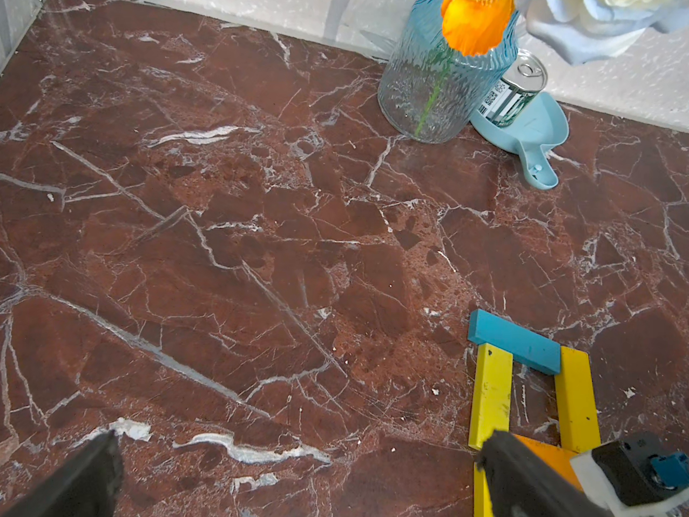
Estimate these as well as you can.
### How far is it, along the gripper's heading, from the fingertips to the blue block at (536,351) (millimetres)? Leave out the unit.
213

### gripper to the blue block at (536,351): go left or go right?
right

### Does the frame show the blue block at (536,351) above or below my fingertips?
above

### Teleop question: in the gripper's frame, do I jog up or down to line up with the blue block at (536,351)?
down

